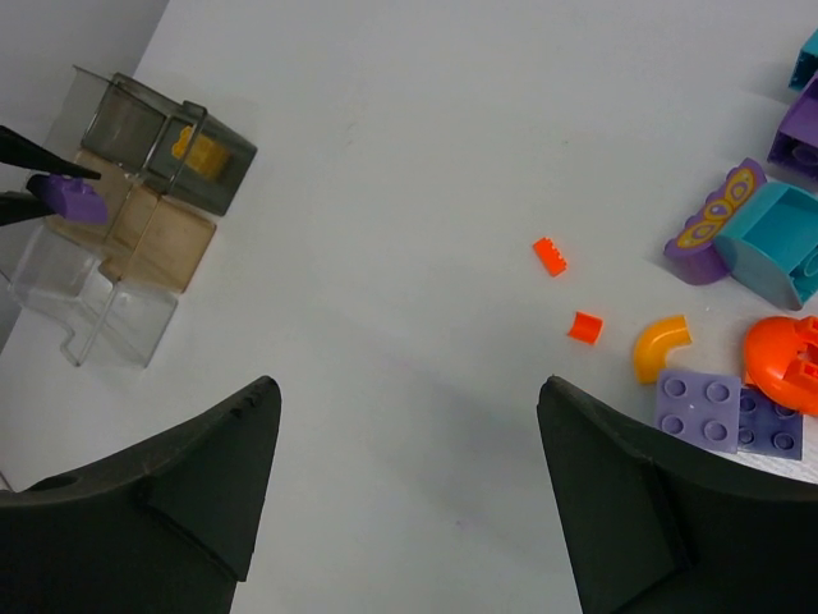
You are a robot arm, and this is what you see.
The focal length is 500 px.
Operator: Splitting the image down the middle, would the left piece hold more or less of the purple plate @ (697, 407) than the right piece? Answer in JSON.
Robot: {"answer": "less"}
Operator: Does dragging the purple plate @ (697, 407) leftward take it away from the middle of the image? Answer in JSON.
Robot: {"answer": "no"}
